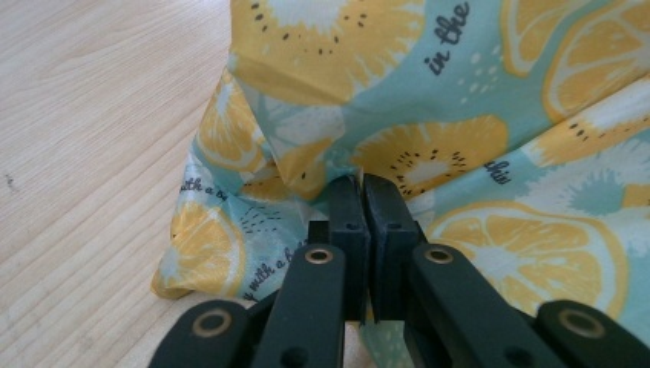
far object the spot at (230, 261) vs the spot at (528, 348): The spot at (230, 261)
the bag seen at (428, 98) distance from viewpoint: 9.7 cm
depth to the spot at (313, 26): 7.5 cm
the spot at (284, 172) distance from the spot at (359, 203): 2.3 cm
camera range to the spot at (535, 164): 10.3 cm
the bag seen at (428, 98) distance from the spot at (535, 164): 4.0 cm
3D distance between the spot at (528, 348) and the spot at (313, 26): 7.2 cm
